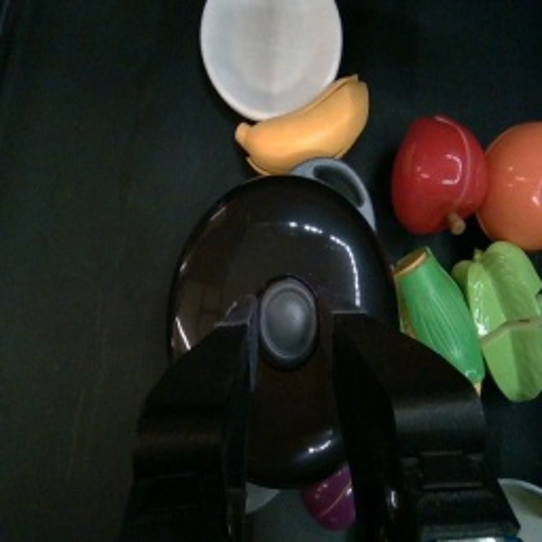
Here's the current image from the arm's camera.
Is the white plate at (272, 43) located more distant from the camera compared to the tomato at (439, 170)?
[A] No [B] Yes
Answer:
B
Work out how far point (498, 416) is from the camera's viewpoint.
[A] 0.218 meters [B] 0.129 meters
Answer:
A
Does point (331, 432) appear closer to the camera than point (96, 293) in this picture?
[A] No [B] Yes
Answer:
B
